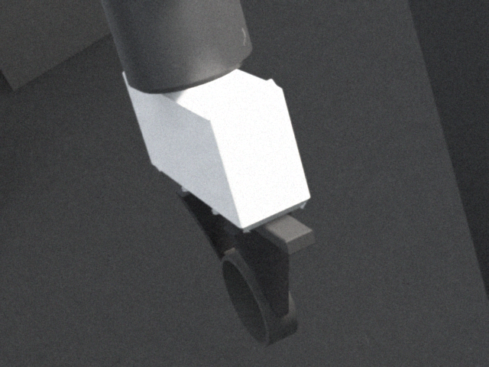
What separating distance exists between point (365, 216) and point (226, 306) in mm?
315

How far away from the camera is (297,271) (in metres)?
1.887

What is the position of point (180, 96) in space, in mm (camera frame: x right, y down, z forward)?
(-24, -33, 382)

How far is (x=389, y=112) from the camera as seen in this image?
2.142m

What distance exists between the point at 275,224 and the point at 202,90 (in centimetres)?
5.6

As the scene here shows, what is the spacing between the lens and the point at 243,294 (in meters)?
0.461

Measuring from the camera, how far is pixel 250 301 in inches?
18.15

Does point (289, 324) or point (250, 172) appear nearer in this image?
point (250, 172)

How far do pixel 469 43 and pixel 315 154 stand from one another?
146.2 centimetres

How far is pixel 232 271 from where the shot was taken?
1.495 feet

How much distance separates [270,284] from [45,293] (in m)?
1.728

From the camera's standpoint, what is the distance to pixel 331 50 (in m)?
2.382

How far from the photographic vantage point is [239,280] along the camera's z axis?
459mm

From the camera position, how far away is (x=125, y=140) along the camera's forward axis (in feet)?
7.837

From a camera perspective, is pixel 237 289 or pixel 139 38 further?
pixel 237 289

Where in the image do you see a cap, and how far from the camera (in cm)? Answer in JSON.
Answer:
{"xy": [250, 305], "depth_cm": 46.0}

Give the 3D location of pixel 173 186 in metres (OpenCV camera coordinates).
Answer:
(-0.155, 0.007, 2.198)

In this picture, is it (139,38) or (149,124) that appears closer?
(139,38)
